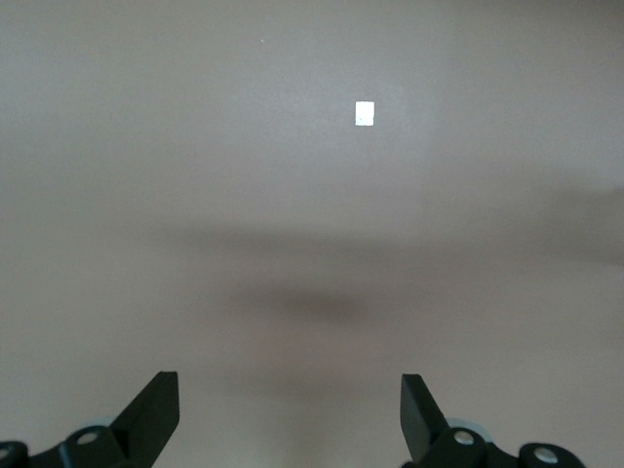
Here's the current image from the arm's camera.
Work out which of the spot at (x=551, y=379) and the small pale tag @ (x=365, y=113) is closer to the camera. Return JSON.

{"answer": "small pale tag @ (x=365, y=113)"}

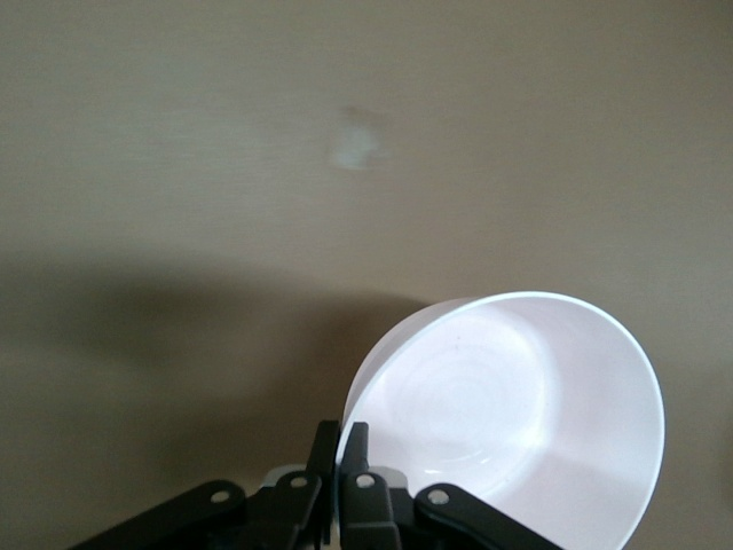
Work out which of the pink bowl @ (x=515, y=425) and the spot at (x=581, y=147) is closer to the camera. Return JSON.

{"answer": "pink bowl @ (x=515, y=425)"}

